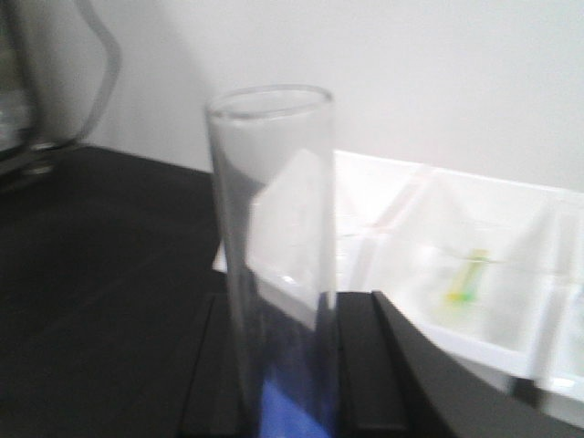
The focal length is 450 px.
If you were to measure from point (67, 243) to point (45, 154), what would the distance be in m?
0.313

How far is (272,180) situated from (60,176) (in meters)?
0.937

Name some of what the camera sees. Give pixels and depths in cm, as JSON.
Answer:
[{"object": "test tube", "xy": [274, 227], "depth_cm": 8.7}]

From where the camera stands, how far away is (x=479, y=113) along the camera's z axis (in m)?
0.567

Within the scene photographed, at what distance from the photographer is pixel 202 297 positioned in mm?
550

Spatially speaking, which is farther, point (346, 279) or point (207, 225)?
point (207, 225)

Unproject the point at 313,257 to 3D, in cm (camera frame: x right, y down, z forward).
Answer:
(0.4, 1.1, 9.0)

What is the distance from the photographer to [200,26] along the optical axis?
72.6 cm

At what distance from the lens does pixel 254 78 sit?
710 millimetres

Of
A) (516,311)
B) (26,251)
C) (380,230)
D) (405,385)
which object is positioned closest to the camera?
(405,385)

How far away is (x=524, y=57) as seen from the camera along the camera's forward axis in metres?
0.518

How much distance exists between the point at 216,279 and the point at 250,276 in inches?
20.08

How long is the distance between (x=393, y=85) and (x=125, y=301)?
44.1 centimetres

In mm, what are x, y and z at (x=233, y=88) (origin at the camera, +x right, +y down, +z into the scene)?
(-96, -189, 738)

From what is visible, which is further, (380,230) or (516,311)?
(380,230)

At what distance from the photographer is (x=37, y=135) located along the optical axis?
87.2cm

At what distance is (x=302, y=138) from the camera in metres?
0.089

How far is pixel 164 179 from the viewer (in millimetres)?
870
